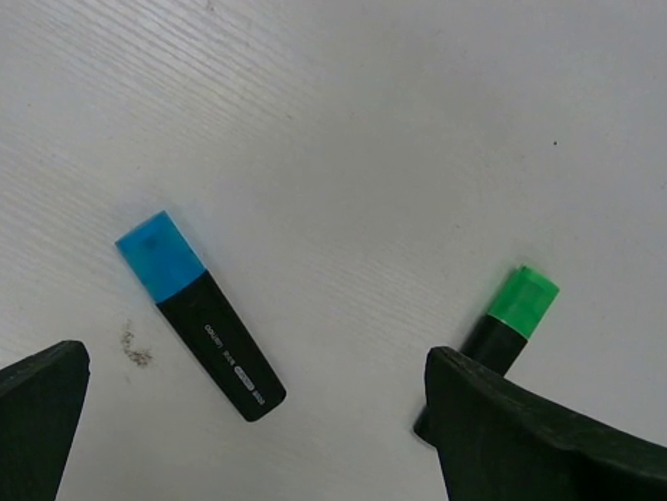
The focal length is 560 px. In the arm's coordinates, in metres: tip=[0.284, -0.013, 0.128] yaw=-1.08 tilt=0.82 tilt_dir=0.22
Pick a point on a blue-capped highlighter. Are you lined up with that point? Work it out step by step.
Blue-capped highlighter: at (188, 297)
Spot straight below the gripper: (200, 306)
Error right in the image: about -0.005 m
Error up in the image: about 0.004 m
Image right, in the arm's axes = (cos(yaw), sin(yaw)) = (cos(-1.08), sin(-1.08)) = (0.471, -0.882)
Image up, in the arm's axes = (-sin(yaw), cos(yaw)) = (0.882, 0.471)
Move = error right * image right + error up * image up = -0.005 * (0.471, -0.882) + 0.004 * (0.882, 0.471) = (0.001, 0.006) m
Goal = tip + move = (0.284, -0.013) + (0.001, 0.006) = (0.285, -0.007) m
Length of the move = sqrt(0.001^2 + 0.006^2) = 0.006 m
Lined up (within 0.02 m)? 0.006 < 0.02, so yes
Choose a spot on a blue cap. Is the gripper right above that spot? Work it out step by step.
Blue cap: at (156, 252)
Spot straight below the gripper: (200, 306)
Error right in the image: about -0.018 m
Error up in the image: about 0.023 m
Image right, in the arm's axes = (cos(yaw), sin(yaw)) = (cos(-1.08), sin(-1.08)) = (0.471, -0.882)
Image up, in the arm's axes = (-sin(yaw), cos(yaw)) = (0.882, 0.471)
Move = error right * image right + error up * image up = -0.018 * (0.471, -0.882) + 0.023 * (0.882, 0.471) = (0.012, 0.027) m
Goal = tip + move = (0.284, -0.013) + (0.012, 0.027) = (0.296, 0.014) m
Length of the move = sqrt(0.012^2 + 0.027^2) = 0.030 m
Lined up (within 0.02 m)? 0.030 >= 0.02, so no
